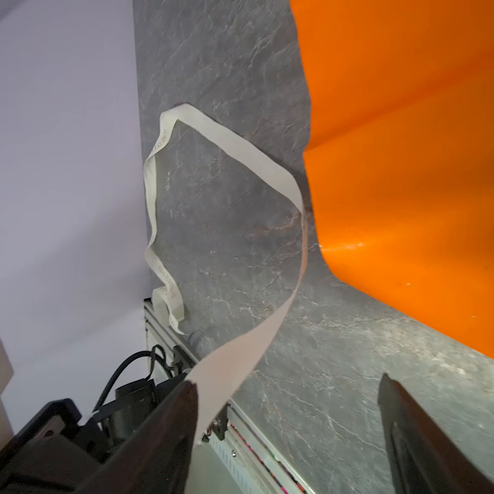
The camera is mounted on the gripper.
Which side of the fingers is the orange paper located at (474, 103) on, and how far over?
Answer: 8.2 centimeters right
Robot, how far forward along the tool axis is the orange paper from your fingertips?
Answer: approx. 6.8 centimeters
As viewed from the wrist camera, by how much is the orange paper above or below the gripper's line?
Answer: 8.2 centimeters up
